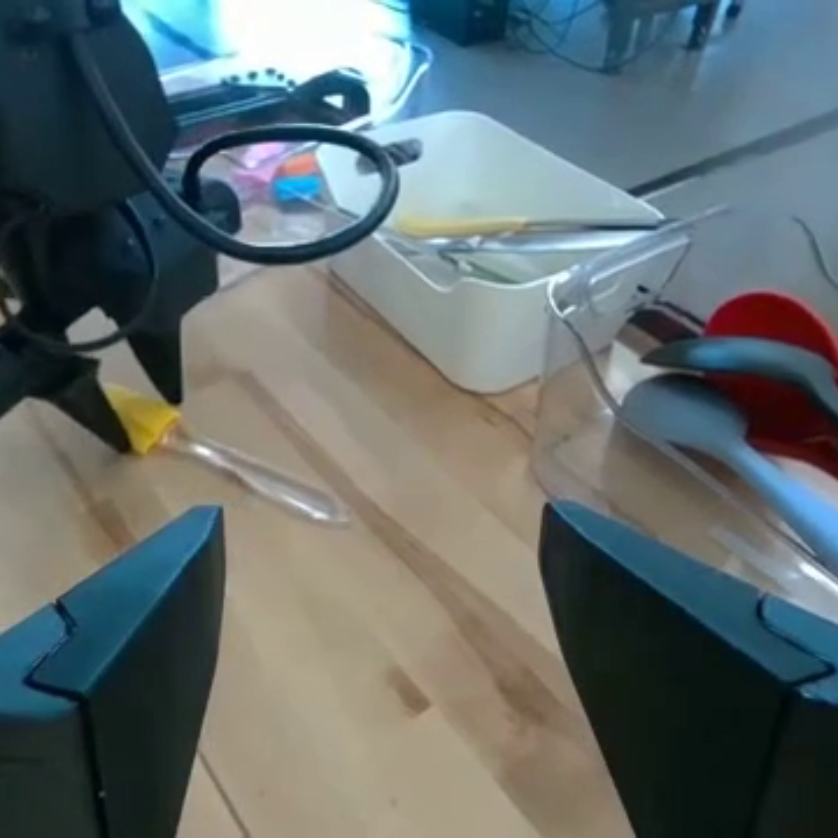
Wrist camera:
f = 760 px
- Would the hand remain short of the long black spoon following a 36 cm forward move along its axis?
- no
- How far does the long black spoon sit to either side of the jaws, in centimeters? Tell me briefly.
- Maybe 18.3 cm to the right.
